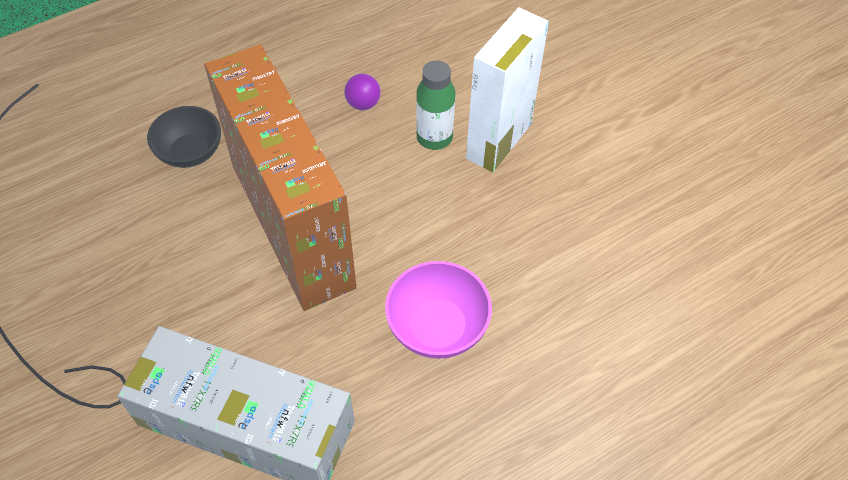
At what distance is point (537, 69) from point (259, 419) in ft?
1.517

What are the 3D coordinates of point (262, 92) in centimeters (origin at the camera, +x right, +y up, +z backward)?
(-15.1, 13.8, -82.6)

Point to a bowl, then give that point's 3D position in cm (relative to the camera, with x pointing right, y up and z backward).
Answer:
(438, 309), at (1.5, -7.0, -88.7)

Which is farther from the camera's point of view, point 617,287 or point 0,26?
point 0,26

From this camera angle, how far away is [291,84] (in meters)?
1.054

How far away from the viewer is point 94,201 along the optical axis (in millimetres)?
959

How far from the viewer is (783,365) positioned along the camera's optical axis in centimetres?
86.2

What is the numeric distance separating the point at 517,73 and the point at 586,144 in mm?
165

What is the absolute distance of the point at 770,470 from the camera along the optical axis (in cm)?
80.5

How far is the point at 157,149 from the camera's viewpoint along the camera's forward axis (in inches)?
38.52

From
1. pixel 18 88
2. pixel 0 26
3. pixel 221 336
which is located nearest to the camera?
pixel 221 336

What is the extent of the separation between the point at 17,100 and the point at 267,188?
0.447m

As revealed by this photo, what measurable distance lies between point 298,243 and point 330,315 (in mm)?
123

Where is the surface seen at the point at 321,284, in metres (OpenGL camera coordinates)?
(-0.100, -0.044, -0.863)

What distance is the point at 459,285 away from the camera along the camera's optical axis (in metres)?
0.886

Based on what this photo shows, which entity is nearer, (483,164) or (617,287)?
(617,287)

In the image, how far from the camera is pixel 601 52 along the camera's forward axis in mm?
1088

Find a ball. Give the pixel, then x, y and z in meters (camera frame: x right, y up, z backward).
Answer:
(362, 92), at (-0.070, 0.167, -1.000)

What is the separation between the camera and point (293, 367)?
0.855m
